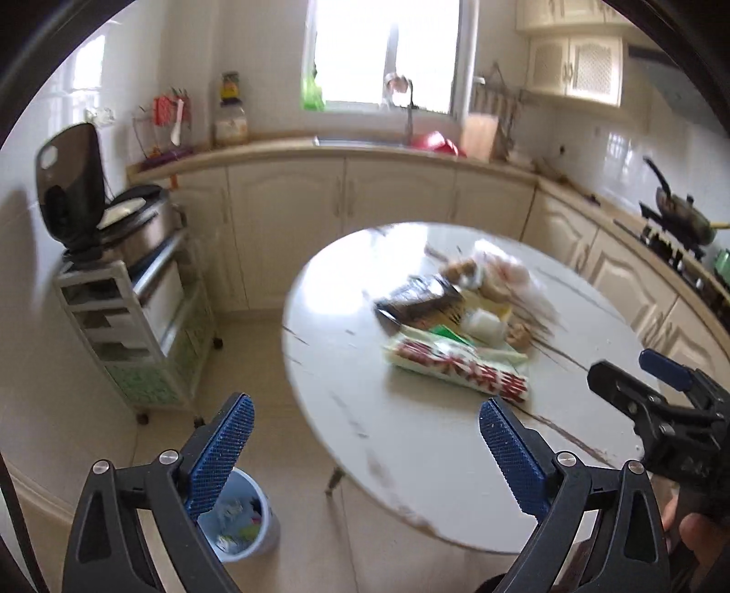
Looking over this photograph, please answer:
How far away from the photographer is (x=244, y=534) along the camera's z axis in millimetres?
568

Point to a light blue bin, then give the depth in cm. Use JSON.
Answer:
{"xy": [247, 520], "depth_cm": 59.7}

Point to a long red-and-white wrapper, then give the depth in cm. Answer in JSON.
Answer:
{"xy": [456, 365], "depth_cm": 27.6}

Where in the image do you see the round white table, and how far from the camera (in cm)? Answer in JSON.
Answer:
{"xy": [411, 456], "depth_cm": 22.5}

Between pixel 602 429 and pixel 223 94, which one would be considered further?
pixel 223 94

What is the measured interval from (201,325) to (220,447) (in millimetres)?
1108

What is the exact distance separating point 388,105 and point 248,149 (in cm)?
79.3

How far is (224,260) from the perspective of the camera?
1073mm

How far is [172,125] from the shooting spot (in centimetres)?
75.9

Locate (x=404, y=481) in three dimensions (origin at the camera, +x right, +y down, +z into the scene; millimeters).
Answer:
(30, 132, 209)

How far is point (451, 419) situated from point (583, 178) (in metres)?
1.825

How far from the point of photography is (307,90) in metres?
1.110

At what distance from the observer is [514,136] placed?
4.528 feet

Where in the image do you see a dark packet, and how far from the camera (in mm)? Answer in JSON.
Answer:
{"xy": [418, 299], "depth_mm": 334}

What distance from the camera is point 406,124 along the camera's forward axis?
1236mm

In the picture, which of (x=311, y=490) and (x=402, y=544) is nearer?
(x=402, y=544)

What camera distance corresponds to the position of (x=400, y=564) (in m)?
0.610

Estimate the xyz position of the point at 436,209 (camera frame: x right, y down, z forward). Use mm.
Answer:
(279, -442, 1091)

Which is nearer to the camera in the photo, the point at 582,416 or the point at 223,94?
the point at 582,416

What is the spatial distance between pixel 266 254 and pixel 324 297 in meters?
0.836

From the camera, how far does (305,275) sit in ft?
1.351
